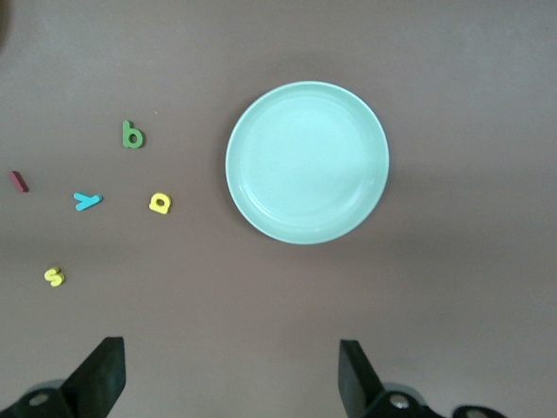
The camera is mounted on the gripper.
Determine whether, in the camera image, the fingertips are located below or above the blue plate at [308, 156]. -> Below.
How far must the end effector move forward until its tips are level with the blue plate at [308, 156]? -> Around 30.9 cm.
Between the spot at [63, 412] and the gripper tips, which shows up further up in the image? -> The gripper tips.
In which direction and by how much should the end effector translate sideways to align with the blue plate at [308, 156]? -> 7.5 cm to the right.
